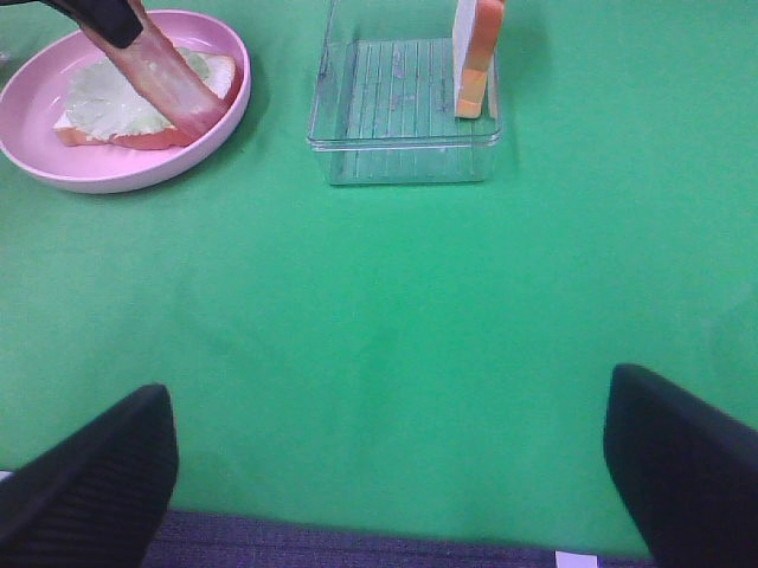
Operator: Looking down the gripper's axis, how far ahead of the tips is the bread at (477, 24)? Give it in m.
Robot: 0.318 meters
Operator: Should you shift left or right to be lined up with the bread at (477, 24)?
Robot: Right
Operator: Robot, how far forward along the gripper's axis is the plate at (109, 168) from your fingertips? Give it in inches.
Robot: 14.0 inches
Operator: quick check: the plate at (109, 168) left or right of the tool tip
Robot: Left
